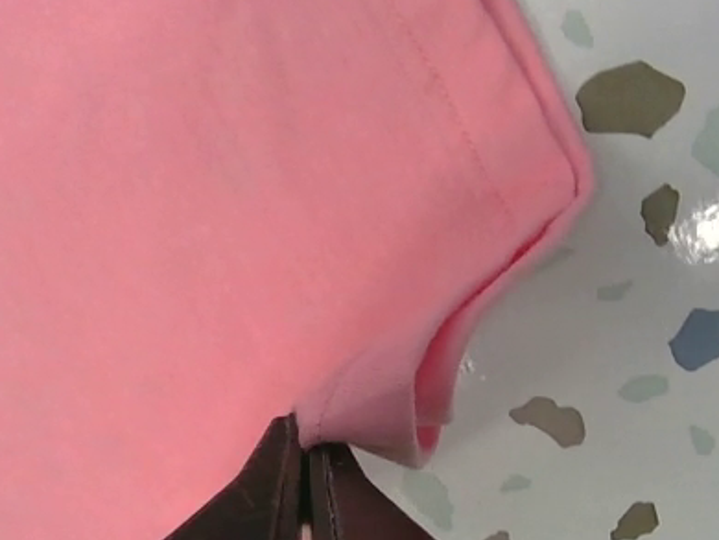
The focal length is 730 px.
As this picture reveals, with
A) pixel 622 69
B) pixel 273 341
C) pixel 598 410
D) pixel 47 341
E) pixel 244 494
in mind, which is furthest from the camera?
pixel 47 341

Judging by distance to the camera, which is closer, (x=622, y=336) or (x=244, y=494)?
(x=244, y=494)

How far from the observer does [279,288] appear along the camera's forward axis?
20.2 cm

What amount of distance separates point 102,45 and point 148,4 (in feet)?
0.06

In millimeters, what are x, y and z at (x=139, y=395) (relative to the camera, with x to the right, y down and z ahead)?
(-71, 40, 227)

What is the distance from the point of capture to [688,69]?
0.16 metres

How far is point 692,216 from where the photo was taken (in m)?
0.17

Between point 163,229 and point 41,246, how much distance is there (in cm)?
4.5

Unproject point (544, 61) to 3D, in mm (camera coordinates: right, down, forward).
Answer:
(41, -45, 168)

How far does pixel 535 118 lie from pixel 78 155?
0.13 meters

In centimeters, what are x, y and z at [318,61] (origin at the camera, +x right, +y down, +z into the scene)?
(-1.0, -5.0, 18.3)

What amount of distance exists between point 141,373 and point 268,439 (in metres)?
0.11

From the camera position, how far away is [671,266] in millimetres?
172

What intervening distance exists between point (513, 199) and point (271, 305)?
0.235 feet

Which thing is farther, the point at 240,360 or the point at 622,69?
the point at 240,360

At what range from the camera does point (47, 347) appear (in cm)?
23.3

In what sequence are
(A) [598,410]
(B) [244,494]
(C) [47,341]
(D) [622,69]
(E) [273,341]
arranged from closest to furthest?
(B) [244,494], (D) [622,69], (A) [598,410], (E) [273,341], (C) [47,341]

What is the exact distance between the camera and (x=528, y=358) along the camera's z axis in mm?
187

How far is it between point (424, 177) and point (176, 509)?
14.0 cm

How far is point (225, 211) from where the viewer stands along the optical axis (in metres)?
0.20

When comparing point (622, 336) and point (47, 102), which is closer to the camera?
point (622, 336)

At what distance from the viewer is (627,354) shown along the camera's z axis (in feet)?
0.59

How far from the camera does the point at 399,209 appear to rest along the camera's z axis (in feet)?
0.61
